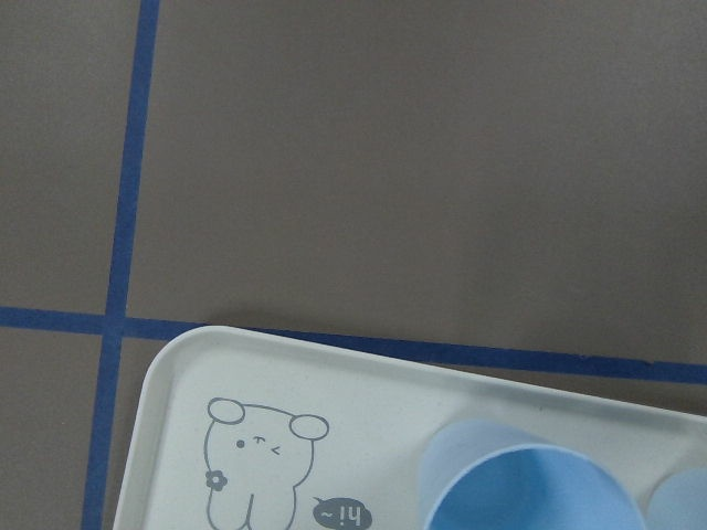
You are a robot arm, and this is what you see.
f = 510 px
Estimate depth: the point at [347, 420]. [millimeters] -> 250 mm
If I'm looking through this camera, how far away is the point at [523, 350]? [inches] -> 10.0 in
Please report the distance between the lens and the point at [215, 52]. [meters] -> 0.267 m
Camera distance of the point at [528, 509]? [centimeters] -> 24.2 cm
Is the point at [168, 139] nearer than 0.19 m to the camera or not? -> no
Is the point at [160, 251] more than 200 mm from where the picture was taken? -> yes
